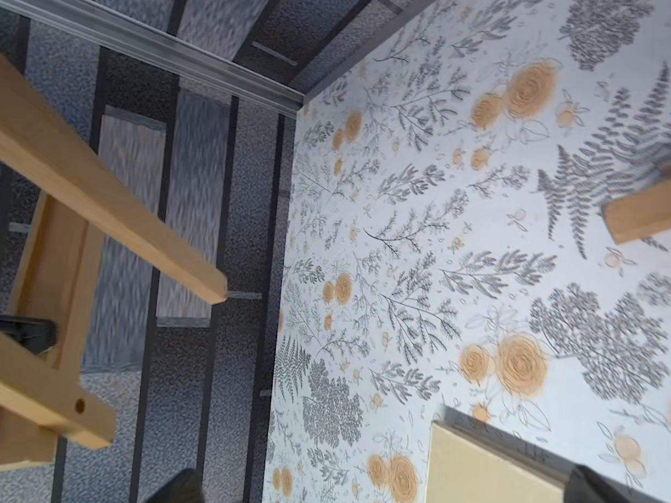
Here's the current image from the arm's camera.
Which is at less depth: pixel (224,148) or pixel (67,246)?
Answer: Pixel (67,246) is the nearer one.
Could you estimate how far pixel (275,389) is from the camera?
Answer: It's roughly 616 millimetres from the lens.
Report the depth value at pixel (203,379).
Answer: Roughly 643 millimetres.
